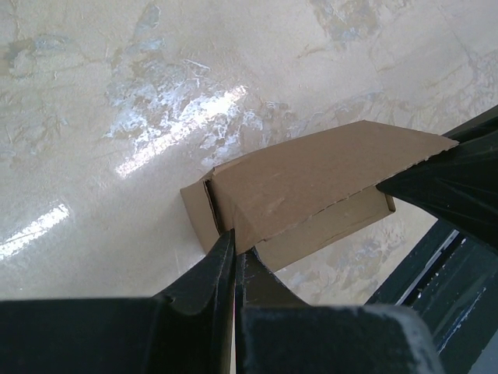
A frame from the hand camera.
Operator: Report fingertip-to-box at (292, 196) range. In mm, please. Answer in JSON.
Robot: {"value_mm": 40}
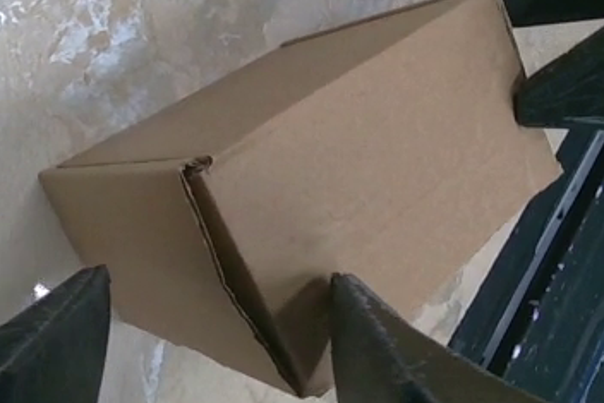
Operator: Report fingertip-to-box at (364, 151) range. In mm, please. Answer in JSON.
Robot: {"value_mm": 46}
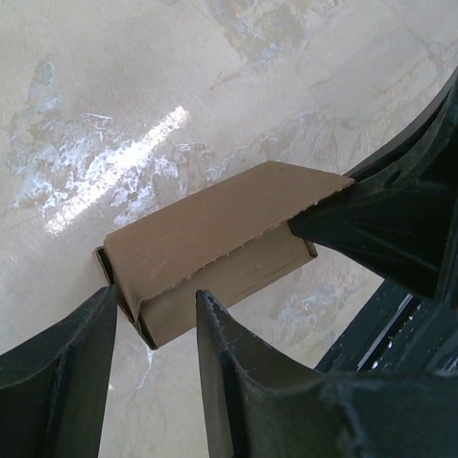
Operator: Report fingertip-to-box at (224, 240) range. In mm, please. Answer in JSON.
Robot: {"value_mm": 40}
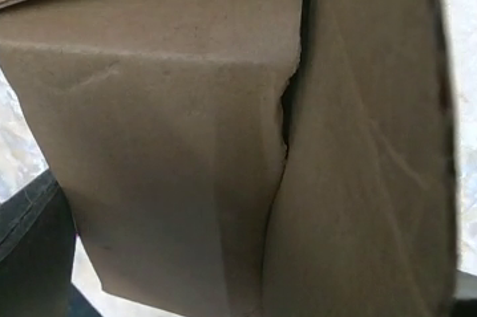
Operator: Report fingertip-to-box at (150, 15) range. In mm, please. Answer in JSON.
Robot: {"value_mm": 67}
